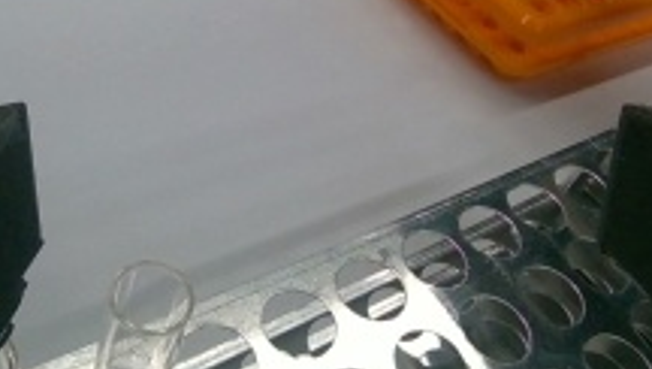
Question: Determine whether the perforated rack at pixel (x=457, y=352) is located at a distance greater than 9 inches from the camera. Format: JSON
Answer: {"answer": false}

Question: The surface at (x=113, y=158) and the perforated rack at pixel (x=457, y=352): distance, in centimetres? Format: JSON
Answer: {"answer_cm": 16.5}

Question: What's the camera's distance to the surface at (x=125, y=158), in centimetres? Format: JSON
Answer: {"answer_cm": 27.0}

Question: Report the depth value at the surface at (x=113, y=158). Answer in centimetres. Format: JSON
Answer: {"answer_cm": 26.9}

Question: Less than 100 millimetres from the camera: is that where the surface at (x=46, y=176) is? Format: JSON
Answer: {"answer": false}

